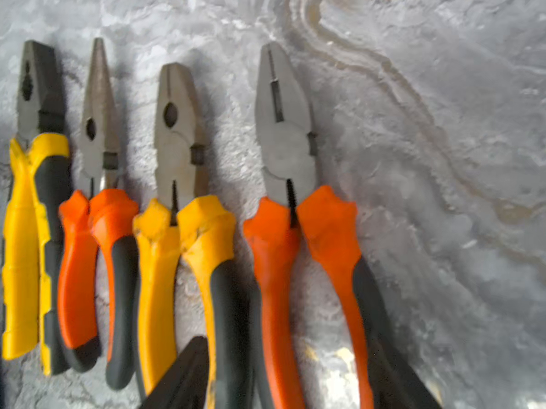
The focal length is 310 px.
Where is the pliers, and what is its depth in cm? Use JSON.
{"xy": [95, 220], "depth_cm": 14.8}
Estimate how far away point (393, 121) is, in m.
0.118
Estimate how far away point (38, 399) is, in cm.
19.1
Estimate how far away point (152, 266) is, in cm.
13.8
